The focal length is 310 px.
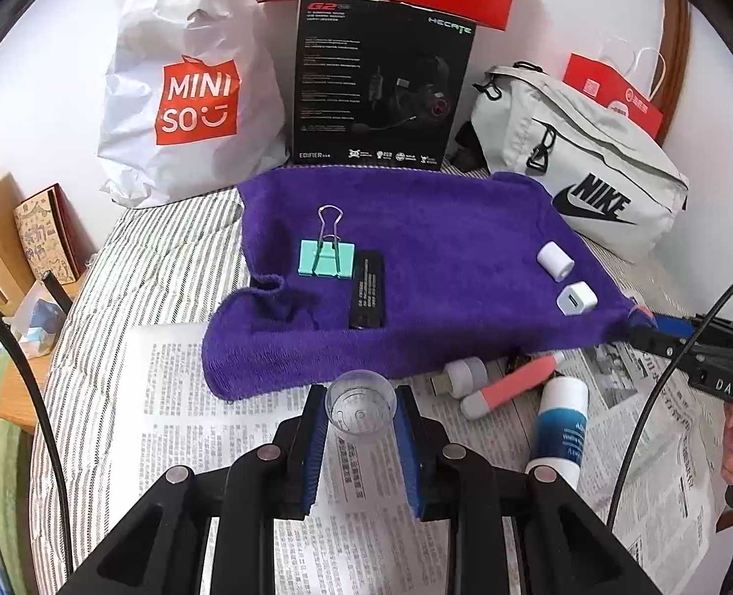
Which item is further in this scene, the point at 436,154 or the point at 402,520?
the point at 436,154

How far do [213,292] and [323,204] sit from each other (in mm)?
137

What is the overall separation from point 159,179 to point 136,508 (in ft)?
1.10

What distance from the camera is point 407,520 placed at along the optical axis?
0.425ft

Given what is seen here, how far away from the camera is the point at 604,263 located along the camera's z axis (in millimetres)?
329

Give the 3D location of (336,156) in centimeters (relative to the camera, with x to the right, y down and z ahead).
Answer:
(-3.9, -18.7, 37.3)

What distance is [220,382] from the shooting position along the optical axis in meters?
0.16

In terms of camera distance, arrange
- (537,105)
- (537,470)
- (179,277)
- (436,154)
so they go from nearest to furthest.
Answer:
(537,470)
(179,277)
(537,105)
(436,154)

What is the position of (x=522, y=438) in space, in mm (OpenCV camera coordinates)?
(104, 92, 168)

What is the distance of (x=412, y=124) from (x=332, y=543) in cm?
42.9

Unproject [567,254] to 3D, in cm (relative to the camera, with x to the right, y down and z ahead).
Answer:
(22.8, -5.2, 29.0)

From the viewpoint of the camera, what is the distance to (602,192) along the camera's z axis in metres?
0.30

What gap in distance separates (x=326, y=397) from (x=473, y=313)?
151 mm

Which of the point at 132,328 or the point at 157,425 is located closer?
the point at 157,425

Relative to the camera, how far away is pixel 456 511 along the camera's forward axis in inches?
2.09

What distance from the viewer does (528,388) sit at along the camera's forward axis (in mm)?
174

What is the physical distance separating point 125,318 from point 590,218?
0.54 metres

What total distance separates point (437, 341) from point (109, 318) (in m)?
0.26

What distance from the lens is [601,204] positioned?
312mm

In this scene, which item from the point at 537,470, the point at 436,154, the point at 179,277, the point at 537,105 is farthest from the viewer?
the point at 436,154

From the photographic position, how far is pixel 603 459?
0.15 meters

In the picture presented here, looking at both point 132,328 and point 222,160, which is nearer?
point 132,328

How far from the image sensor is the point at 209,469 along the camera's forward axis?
0.438 ft
